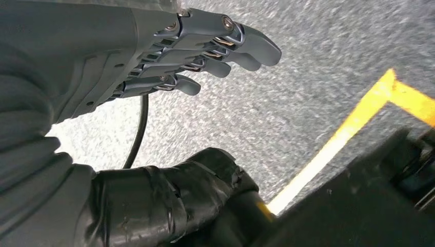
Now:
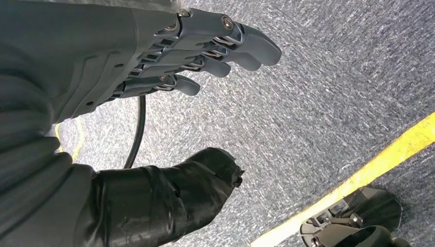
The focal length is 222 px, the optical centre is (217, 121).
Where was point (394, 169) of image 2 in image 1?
[360, 130]
